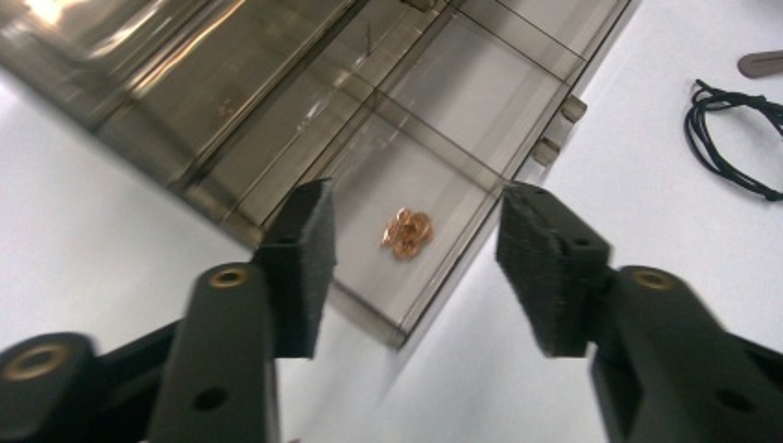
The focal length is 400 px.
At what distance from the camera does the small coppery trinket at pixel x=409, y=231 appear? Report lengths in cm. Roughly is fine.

17 centimetres

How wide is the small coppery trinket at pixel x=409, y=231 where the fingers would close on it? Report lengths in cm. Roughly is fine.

2 centimetres

